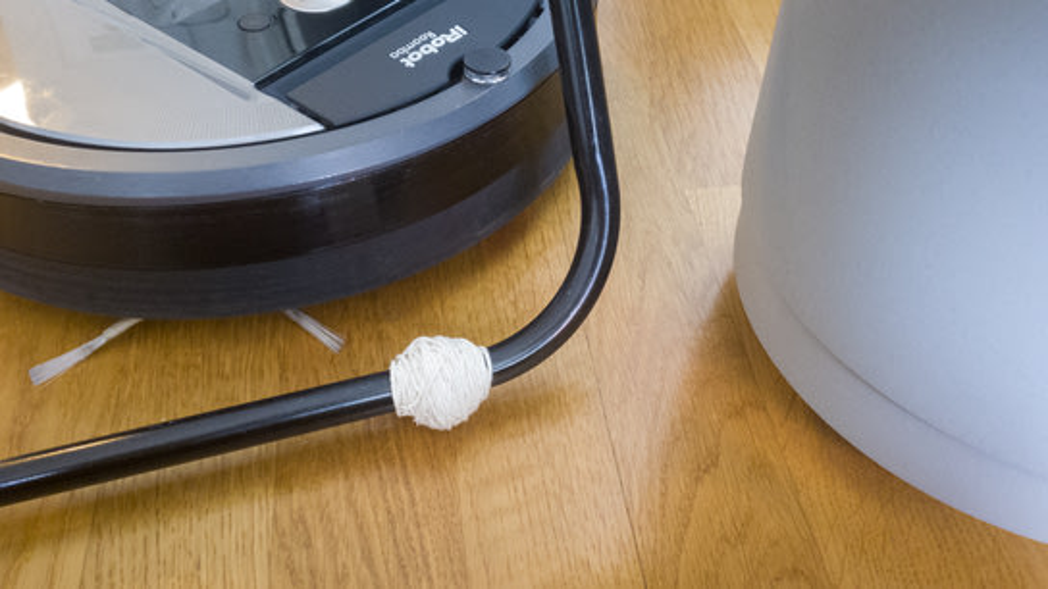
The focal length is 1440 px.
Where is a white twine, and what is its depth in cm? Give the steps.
Position in the image: (440, 382)
Edges: (393, 395), (490, 364)
Apparent size = √((490 - 393)² + (395 - 364)²) = 102 px
Real size ≈ 4.2 cm
Depth = focal length × real size / apparent size = 1440 × 4.2 / 102 = 59.3 cm
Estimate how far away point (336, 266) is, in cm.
62.7
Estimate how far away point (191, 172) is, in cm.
59.2
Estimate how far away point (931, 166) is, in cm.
50.3
